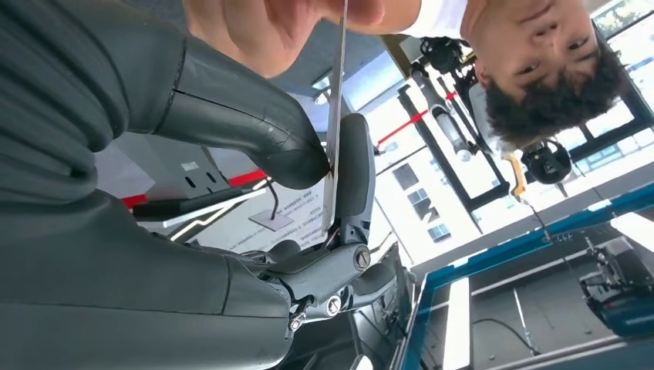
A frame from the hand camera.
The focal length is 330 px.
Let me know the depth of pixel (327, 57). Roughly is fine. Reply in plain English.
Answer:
It's about 3.0 m away.
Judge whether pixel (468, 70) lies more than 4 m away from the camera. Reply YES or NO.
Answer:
NO
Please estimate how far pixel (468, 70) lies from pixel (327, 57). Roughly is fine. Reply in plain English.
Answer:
approx 1.6 m
